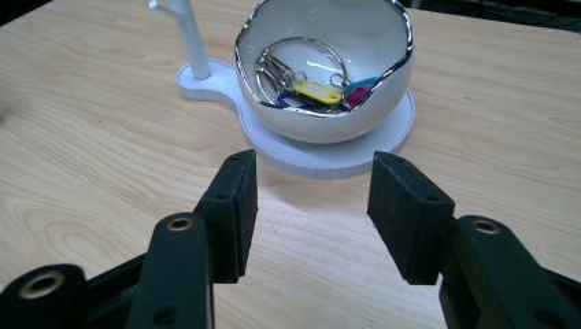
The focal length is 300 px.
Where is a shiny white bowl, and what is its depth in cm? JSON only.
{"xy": [363, 28], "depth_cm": 25.3}
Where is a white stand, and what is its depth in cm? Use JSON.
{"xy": [319, 161], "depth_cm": 24.7}
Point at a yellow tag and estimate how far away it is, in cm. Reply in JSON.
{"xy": [307, 88], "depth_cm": 26.6}
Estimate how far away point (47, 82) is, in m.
0.371
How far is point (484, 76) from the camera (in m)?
0.322
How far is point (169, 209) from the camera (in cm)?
24.5
